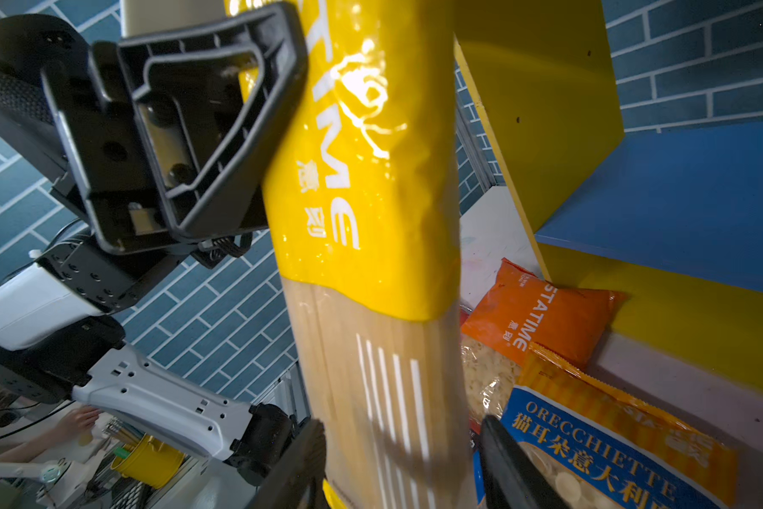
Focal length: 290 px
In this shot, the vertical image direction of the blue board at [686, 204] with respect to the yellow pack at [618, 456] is up.
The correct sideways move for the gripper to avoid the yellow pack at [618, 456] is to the left.
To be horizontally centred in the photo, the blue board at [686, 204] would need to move left.
